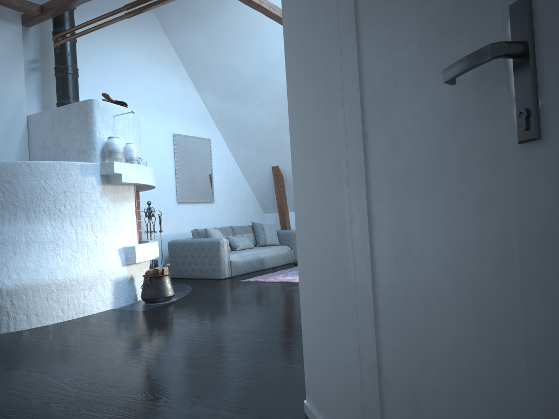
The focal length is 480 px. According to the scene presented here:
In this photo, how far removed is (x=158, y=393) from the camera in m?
2.56

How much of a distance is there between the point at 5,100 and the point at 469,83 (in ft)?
20.0

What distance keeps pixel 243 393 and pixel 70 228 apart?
3.27m

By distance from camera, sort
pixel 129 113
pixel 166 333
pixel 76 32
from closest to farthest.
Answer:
pixel 166 333
pixel 129 113
pixel 76 32

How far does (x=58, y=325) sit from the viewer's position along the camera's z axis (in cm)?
449

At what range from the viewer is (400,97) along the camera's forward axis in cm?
114

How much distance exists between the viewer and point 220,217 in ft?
30.4

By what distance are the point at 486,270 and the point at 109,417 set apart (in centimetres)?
203

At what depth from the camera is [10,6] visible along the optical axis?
220 inches

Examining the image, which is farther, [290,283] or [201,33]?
[201,33]

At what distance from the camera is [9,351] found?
3.64 meters

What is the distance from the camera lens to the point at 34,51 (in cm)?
623

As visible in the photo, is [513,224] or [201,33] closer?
[513,224]

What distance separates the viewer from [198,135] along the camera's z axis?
886 centimetres

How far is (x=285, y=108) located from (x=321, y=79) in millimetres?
6836

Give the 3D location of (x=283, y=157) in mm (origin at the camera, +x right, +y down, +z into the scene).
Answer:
(78, -985, 9244)

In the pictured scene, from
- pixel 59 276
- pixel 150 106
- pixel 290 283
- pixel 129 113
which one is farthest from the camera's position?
pixel 150 106

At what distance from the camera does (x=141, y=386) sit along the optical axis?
2.68 m

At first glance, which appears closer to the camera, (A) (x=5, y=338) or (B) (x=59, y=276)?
(A) (x=5, y=338)

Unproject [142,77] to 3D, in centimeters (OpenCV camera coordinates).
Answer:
(-221, -213, 778)

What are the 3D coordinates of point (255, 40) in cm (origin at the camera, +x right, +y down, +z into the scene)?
(-38, -270, 774)

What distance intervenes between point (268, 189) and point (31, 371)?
23.6 ft

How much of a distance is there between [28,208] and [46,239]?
0.36m
